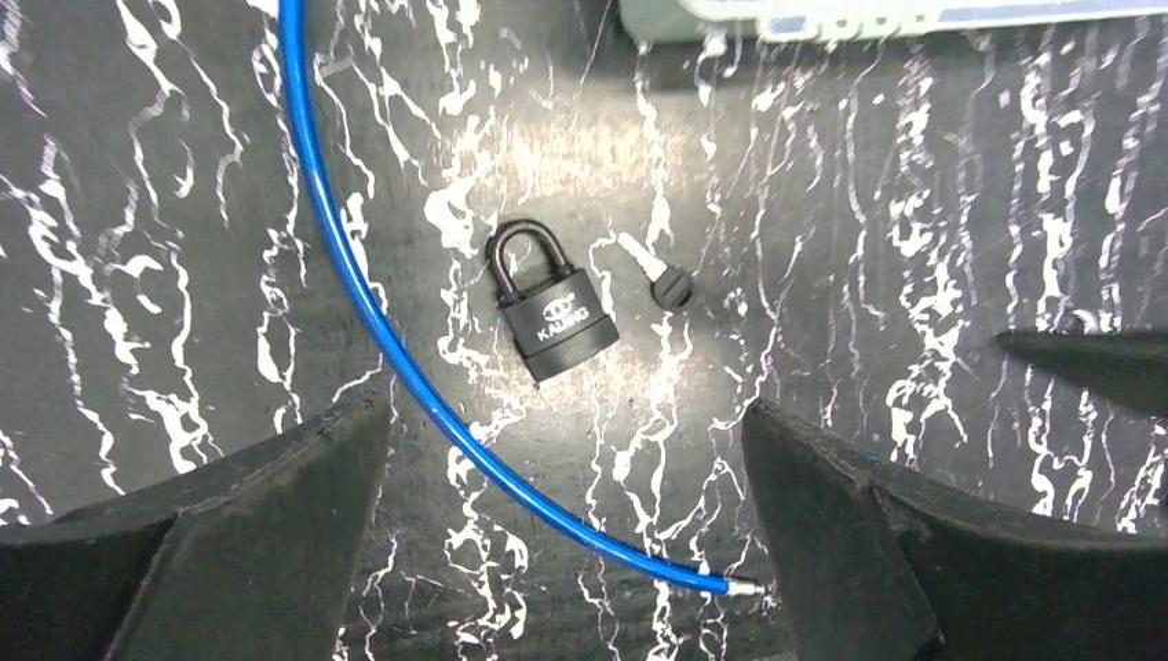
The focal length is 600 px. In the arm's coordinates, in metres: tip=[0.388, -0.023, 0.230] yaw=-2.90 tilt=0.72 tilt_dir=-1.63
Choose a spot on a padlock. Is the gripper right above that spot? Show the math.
Padlock: pixel (555, 324)
Spot straight below the gripper: (476, 298)
Offset right in the picture ≈ 0.041 m
Offset up in the picture ≈ -0.013 m
Picture right, in the arm's axes = (cos(yaw), sin(yaw)) = (cos(-2.90), sin(-2.90)) = (-0.971, -0.239)
Picture up, in the arm's axes = (-sin(yaw), cos(yaw)) = (0.239, -0.971)
Move = offset right × picture right + offset up × picture up = 0.041 × (-0.971, -0.239) + (-0.013) × (0.239, -0.971) = (-0.043, 0.003) m
Target = tip + move = (0.388, -0.023) + (-0.043, 0.003) = (0.345, -0.020) m
Distance to move = √((-0.043)² + 0.003²) = 0.043 m
Lined up (within 0.02 m)? 0.043 ≥ 0.02, so no
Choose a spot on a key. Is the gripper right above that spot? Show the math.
Key: pixel (660, 276)
Spot straight below the gripper: (476, 298)
Offset right in the picture ≈ 0.113 m
Offset up in the picture ≈ 0.010 m
Picture right, in the arm's axes = (cos(yaw), sin(yaw)) = (cos(-2.90), sin(-2.90)) = (-0.971, -0.239)
Picture up, in the arm's axes = (-sin(yaw), cos(yaw)) = (0.239, -0.971)
Move = offset right × picture right + offset up × picture up = 0.113 × (-0.971, -0.239) + 0.010 × (0.239, -0.971) = (-0.107, -0.037) m
Target = tip + move = (0.388, -0.023) + (-0.107, -0.037) = (0.281, -0.060) m
Distance to move = √((-0.107)² + (-0.037)²) = 0.113 m
Lined up (within 0.02 m)? 0.113 ≥ 0.02, so no
